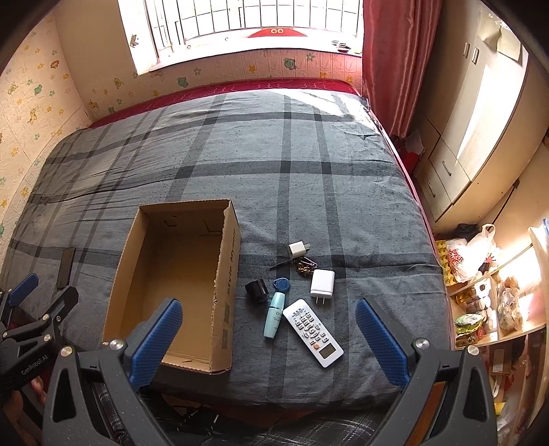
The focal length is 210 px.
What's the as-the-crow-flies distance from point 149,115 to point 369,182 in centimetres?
106.3 centimetres

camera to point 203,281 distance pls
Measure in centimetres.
41.9 centimetres

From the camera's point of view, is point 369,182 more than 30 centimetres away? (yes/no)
Yes

